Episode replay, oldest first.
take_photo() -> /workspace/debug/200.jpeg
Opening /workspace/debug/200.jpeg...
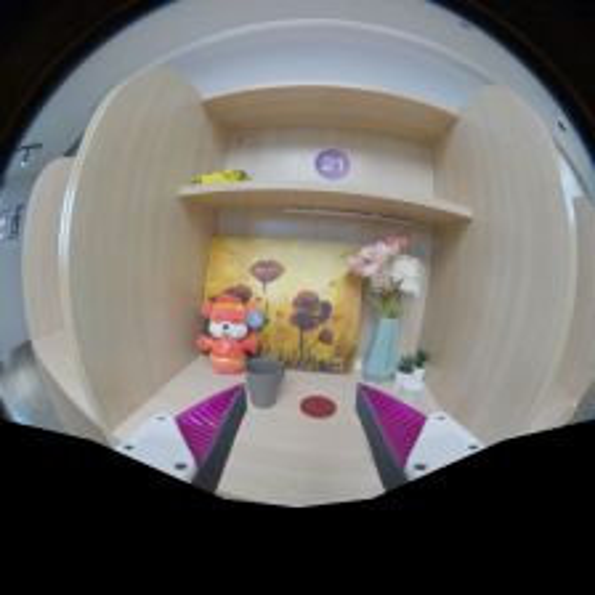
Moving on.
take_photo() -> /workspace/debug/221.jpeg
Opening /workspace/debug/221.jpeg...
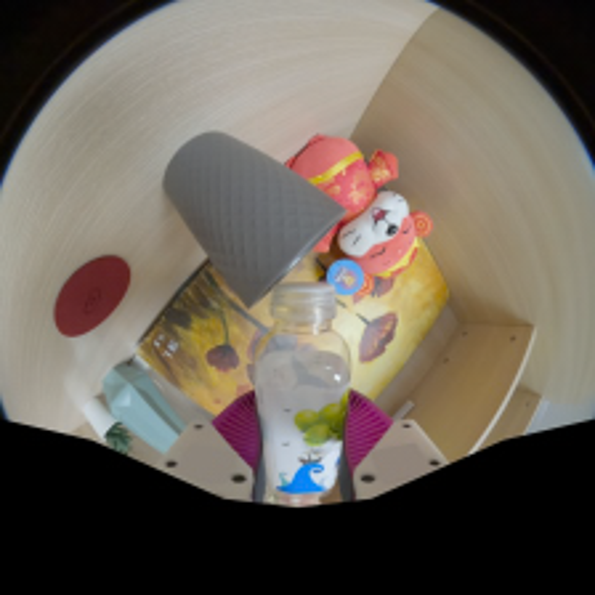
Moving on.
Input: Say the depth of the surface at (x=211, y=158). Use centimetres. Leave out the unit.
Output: 10.8
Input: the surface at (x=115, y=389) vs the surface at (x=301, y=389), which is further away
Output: surface at (x=115, y=389)
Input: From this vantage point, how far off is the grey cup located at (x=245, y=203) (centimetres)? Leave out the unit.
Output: 10.5
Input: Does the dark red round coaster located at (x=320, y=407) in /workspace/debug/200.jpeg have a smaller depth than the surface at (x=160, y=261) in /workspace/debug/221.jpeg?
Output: no
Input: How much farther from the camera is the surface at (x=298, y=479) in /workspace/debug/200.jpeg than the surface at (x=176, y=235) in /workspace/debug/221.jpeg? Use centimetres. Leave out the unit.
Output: 10.7
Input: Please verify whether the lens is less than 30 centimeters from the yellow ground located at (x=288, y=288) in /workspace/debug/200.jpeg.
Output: no
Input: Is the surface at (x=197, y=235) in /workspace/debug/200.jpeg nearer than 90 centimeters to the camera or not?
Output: yes
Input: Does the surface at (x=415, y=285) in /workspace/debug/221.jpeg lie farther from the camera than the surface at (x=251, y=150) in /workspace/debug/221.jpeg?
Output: yes
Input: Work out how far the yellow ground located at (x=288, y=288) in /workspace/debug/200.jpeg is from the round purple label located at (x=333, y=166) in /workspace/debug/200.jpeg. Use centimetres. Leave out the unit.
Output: 43.0
